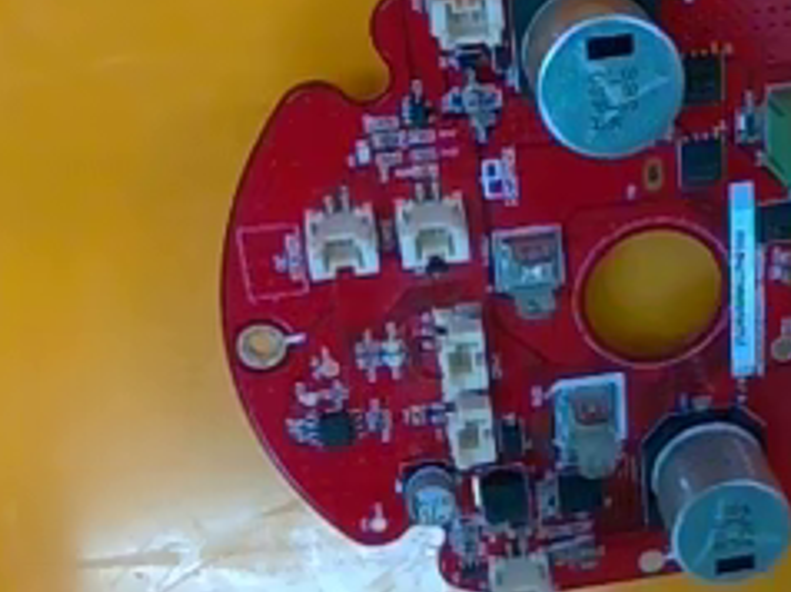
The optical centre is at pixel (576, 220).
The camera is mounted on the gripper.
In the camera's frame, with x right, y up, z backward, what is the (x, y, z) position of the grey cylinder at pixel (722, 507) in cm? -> (1.8, -3.6, -16.4)
